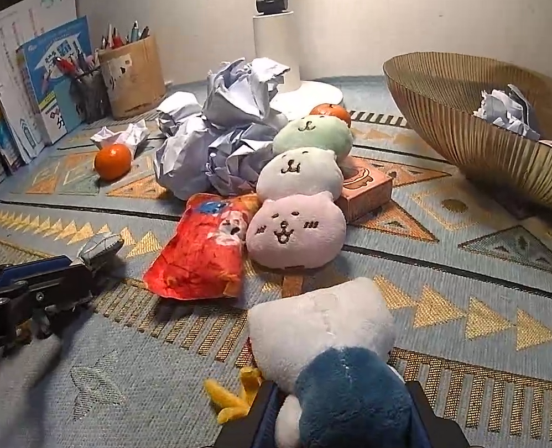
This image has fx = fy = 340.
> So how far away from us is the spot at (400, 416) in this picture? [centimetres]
8.0 cm
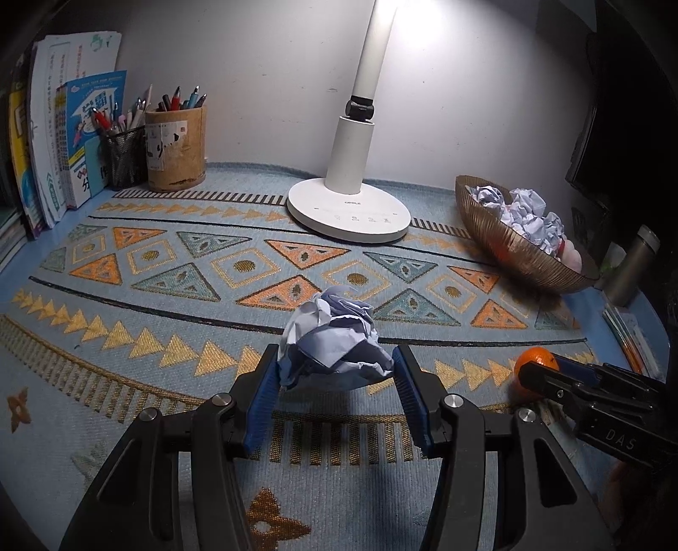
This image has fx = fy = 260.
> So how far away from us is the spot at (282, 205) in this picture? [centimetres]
31.0 cm
